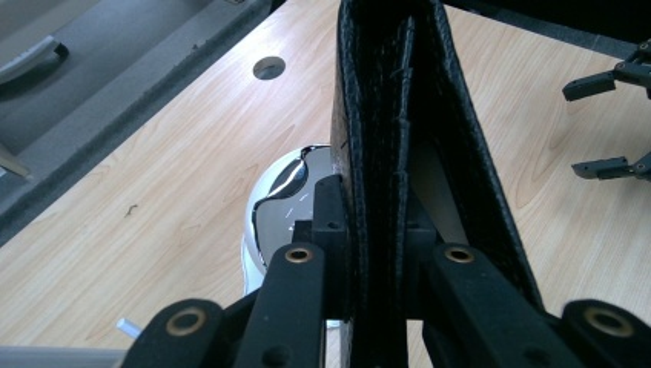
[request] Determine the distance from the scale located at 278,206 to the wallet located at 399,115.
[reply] I get 7.4 inches.
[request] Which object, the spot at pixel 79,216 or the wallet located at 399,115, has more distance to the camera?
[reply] The more distant is the spot at pixel 79,216.
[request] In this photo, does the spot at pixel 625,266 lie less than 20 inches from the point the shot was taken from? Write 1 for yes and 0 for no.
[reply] 1
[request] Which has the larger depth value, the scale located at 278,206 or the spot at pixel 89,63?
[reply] My answer is the spot at pixel 89,63.
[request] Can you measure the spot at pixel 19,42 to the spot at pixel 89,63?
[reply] Close to 19.0 inches.
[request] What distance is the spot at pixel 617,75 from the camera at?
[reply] About 12.4 inches from the camera.
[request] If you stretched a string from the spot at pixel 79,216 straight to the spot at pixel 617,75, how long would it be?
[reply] 24.0 inches
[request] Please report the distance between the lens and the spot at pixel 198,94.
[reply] I'd estimate 19.0 inches.
